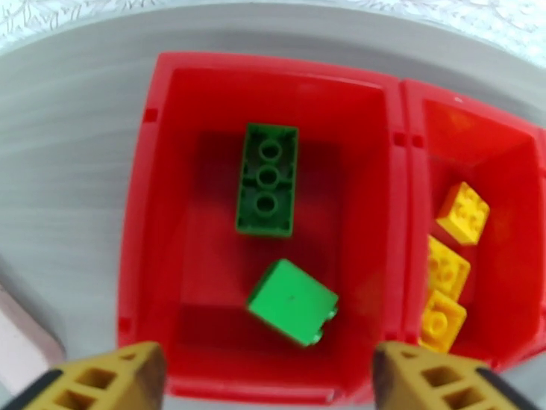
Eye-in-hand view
How far in front of the tool tip does the yellow brick at (464, 211) sit along the gripper's pointing direction, ignoring sideways offset? Write numbers in words. Answer: Ten centimetres
how far do I still have to push forward to be even with the green brick at (288, 299)
Write numbers in words. Answer: Six centimetres
To line the hand up with the yellow brick at (464, 211), how far left or right, and how far up or down? Write numbers in words. Answer: Right: fourteen centimetres, up: zero centimetres
what's the side-to-side gap from the fingers to the red tray at (190, 271)
Write numbers in words. Answer: Left: five centimetres
Which side would I find the green brick at (288, 299) on relative to my fingers, left or right? Answer: Right
Forward gap along the tool axis between gripper tips and the red tray at (190, 271)? Write numbers in words. Answer: Nine centimetres
